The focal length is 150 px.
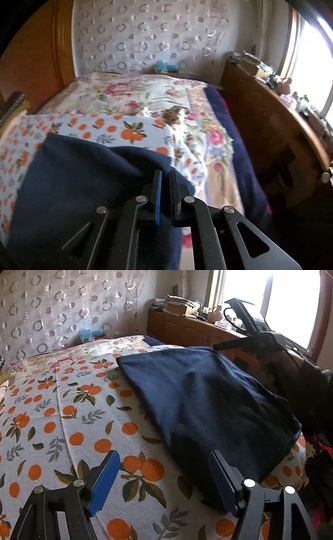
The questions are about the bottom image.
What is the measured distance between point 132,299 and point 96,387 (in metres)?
2.065

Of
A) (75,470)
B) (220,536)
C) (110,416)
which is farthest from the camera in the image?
(110,416)

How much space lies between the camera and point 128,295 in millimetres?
1618

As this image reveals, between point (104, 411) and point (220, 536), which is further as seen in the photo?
point (104, 411)

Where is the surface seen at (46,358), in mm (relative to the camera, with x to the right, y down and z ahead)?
(-966, -397, 911)

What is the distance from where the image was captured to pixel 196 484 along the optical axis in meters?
0.137

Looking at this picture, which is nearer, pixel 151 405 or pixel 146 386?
pixel 151 405

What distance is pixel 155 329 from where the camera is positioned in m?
1.968

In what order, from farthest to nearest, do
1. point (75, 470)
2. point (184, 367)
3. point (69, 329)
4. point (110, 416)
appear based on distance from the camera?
point (69, 329) > point (184, 367) > point (110, 416) > point (75, 470)

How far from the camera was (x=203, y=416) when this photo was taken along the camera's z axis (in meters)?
0.199

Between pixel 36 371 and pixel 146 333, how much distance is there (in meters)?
1.736

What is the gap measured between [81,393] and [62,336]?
6.099ft

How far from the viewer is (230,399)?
23.0 centimetres

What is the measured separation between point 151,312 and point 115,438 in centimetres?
220.4

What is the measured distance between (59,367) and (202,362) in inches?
12.97

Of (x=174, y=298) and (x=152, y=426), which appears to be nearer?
(x=152, y=426)

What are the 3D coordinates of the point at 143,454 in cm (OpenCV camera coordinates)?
(-2.5, 5.4, 15.9)

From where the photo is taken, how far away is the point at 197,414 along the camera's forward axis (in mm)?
200

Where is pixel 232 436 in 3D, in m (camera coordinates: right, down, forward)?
(0.085, 0.039, 0.179)

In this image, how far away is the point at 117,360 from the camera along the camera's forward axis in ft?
0.979

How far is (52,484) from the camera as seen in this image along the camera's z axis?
0.106 metres

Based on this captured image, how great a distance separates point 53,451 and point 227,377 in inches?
11.82

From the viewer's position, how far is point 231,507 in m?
0.061
